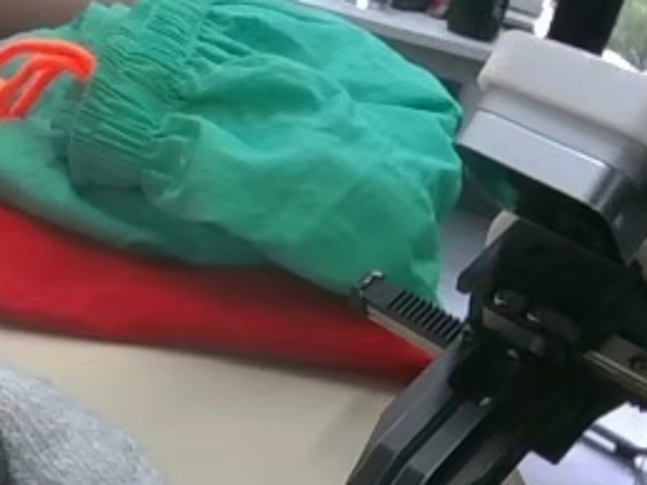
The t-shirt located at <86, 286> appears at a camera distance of 32.4 centimetres.
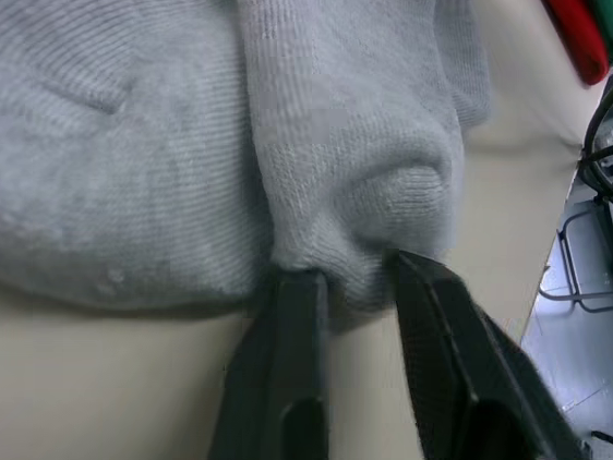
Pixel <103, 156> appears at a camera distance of 6.8 centimetres.
